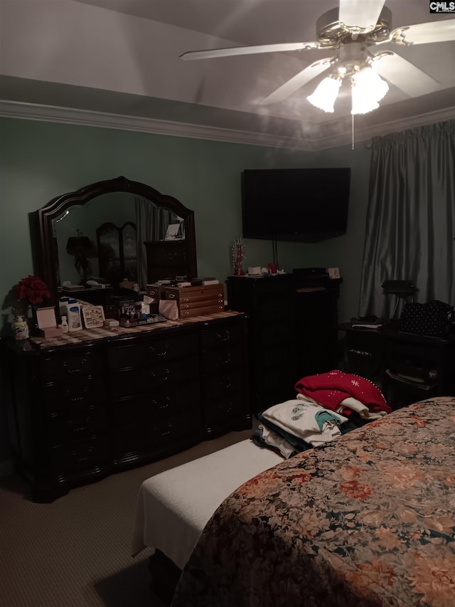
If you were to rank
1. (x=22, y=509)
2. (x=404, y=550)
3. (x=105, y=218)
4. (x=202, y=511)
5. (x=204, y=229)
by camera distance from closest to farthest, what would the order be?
(x=404, y=550) → (x=202, y=511) → (x=22, y=509) → (x=105, y=218) → (x=204, y=229)

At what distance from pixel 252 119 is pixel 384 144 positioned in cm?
130

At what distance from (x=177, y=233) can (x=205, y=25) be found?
145cm

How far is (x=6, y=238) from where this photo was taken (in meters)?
2.96

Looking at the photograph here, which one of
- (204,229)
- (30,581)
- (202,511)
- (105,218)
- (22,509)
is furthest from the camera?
(204,229)

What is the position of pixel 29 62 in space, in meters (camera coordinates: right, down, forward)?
(-1.04, -1.26, 2.40)

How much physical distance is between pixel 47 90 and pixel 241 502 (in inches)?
95.8

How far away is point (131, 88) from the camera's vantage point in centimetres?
271

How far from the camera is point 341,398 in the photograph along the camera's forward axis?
2.25m

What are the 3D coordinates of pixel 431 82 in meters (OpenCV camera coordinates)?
(0.93, -1.01, 2.08)

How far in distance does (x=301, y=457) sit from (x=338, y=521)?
1.37ft

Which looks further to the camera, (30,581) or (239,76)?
(239,76)

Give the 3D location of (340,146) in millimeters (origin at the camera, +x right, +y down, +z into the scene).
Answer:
(1086, -1507, 4402)

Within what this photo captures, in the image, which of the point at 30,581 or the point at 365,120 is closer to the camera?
the point at 30,581

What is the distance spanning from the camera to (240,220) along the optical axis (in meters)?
4.12

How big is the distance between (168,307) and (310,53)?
201 centimetres

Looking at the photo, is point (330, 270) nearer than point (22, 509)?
No

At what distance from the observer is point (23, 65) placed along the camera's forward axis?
2391 millimetres

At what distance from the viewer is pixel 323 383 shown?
2.38 meters

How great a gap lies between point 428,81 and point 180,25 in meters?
1.51

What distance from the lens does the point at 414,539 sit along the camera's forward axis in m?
1.19

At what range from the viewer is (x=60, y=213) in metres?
3.06

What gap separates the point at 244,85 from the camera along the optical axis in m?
3.14
